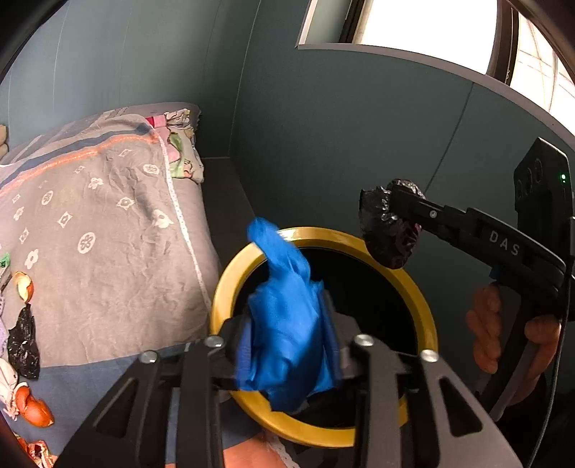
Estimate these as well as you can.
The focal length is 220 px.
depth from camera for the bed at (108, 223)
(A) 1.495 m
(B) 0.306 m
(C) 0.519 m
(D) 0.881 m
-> B
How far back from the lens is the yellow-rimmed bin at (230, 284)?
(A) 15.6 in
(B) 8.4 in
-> B
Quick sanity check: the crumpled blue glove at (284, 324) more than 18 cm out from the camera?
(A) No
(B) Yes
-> A
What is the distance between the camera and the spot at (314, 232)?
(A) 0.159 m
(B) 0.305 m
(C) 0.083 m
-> B
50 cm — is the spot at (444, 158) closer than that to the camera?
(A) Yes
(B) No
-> A
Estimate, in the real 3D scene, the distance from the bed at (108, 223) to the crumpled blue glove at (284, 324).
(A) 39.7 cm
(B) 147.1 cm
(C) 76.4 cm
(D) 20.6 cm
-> A
